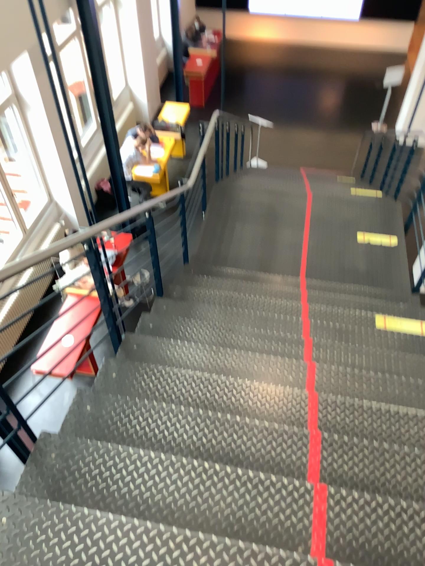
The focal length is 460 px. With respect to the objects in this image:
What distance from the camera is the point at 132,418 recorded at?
7.09ft

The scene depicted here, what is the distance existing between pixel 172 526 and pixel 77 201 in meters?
1.51

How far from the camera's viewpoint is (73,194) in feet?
7.48

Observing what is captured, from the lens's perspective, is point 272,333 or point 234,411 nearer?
point 234,411

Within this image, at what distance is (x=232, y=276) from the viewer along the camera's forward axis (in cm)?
438

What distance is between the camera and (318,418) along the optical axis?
2.27 meters

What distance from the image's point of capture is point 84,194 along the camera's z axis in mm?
2357

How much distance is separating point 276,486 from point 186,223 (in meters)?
3.27

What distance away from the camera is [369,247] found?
4.98m

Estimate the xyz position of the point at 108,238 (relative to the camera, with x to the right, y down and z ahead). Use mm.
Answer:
(-579, -215, 2607)

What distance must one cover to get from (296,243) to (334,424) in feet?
9.55

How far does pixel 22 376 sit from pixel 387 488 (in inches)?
58.6

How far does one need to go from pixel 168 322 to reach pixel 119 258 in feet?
2.13

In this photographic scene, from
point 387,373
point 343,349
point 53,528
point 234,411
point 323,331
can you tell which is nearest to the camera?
point 53,528

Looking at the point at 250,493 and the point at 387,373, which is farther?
the point at 387,373

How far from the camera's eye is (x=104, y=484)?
1.77 meters

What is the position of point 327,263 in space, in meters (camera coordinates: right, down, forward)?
(1.18, -0.14, 4.74)

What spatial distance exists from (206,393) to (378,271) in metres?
2.87

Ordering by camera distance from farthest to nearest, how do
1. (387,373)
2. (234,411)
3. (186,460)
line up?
(387,373)
(234,411)
(186,460)

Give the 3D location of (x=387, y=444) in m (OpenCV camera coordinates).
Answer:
(0.79, 0.76, 2.09)

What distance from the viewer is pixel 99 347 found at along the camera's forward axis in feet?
8.51

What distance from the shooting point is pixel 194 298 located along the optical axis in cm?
376
